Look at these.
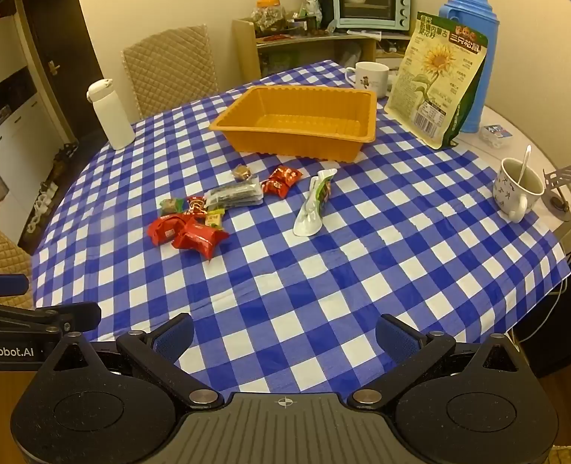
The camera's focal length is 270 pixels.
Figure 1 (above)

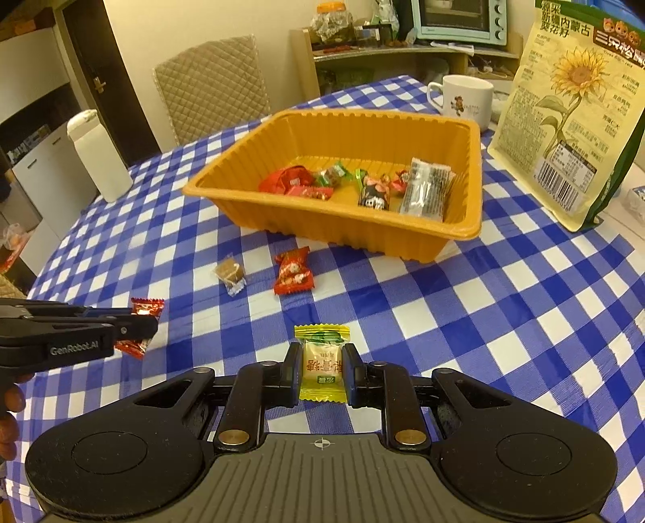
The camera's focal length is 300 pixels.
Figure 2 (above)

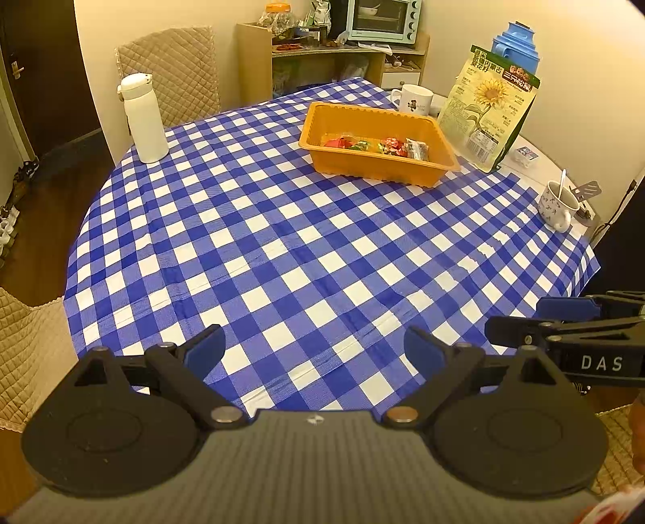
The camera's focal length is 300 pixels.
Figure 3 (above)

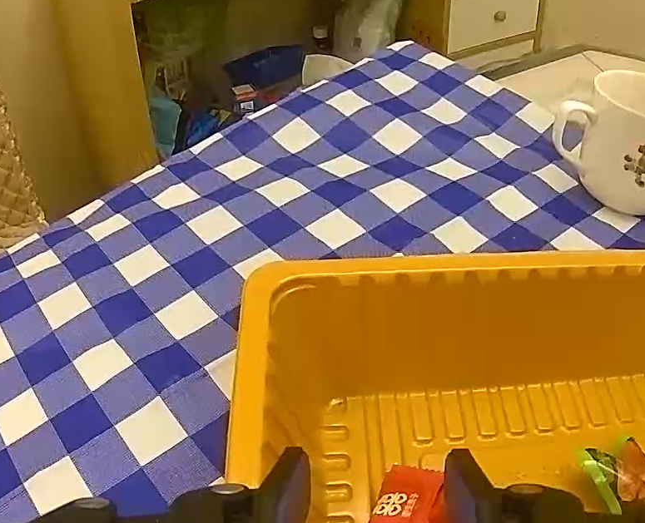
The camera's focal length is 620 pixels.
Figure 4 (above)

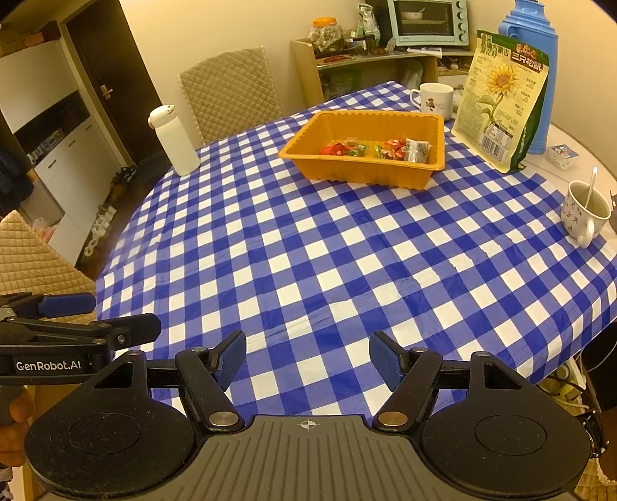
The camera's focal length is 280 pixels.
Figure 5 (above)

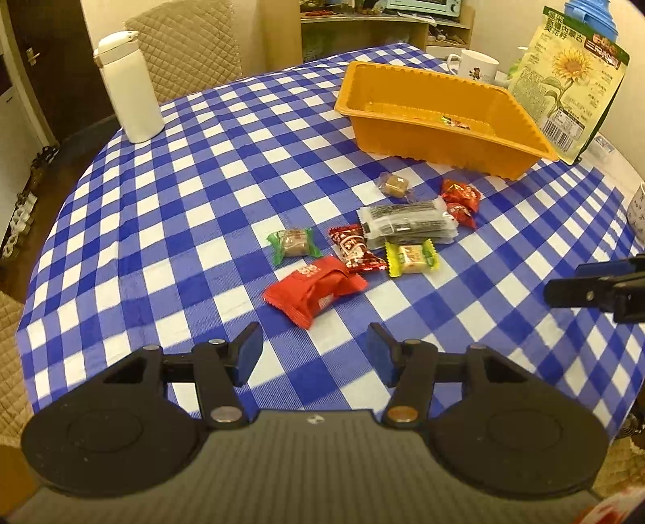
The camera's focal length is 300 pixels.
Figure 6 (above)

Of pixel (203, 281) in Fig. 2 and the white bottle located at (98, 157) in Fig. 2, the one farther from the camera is the white bottle located at (98, 157) in Fig. 2.
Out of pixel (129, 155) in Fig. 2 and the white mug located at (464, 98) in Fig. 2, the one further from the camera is pixel (129, 155) in Fig. 2.
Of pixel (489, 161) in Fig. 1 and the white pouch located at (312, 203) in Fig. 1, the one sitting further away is pixel (489, 161) in Fig. 1.
